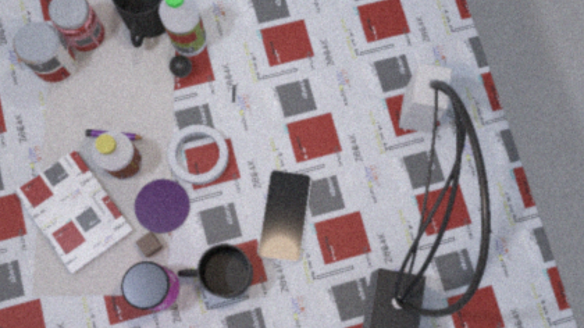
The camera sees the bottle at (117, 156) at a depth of 117 cm.
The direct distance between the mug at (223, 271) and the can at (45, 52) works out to 46 cm.
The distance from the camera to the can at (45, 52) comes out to 121 cm.
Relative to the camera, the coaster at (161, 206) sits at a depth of 126 cm.
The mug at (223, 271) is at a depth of 124 cm.
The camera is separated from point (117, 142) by 116 cm.
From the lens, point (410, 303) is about 111 cm away.
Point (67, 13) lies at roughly 122 cm from the camera.
